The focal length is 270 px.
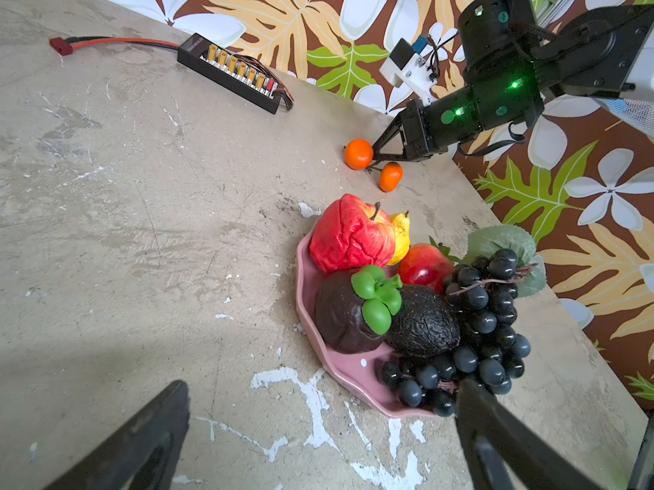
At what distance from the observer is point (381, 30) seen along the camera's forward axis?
1.822ft

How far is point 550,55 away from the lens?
266mm

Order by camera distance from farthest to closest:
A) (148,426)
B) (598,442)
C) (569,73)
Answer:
1. (598,442)
2. (569,73)
3. (148,426)

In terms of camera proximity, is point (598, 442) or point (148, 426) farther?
point (598, 442)

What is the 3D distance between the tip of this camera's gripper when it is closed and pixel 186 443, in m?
0.112

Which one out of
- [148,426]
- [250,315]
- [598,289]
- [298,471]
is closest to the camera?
[148,426]

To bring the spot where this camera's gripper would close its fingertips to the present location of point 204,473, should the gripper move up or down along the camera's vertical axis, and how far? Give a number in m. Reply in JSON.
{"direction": "down", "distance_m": 0.068}

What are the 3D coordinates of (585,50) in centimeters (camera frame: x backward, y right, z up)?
(-24.7, 23.1, 16.2)

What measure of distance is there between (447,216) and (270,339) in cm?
42.1

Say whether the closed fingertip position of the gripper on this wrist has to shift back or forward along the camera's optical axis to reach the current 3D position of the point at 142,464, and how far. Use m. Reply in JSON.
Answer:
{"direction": "back", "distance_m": 0.024}

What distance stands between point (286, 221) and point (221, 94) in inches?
8.04

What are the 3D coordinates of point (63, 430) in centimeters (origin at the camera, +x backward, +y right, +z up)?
(-13.4, -12.9, -8.5)

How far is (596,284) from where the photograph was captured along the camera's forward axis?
0.578 m

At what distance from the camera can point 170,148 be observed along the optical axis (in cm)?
26.8

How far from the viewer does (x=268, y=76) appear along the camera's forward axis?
0.426m

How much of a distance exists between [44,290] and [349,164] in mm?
364

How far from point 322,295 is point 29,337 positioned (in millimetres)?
170

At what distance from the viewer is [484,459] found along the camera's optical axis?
0.084 metres

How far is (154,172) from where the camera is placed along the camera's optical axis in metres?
0.243

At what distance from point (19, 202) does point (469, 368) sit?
0.337m

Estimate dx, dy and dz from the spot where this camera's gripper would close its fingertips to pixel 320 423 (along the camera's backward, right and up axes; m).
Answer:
(-0.102, -0.003, -0.070)

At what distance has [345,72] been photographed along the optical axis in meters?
0.598

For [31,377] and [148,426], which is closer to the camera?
[148,426]

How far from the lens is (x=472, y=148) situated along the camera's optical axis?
78.7 cm

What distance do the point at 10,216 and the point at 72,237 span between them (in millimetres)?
33

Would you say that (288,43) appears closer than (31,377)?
No

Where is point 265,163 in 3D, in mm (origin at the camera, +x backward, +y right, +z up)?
(-329, -75, 92)
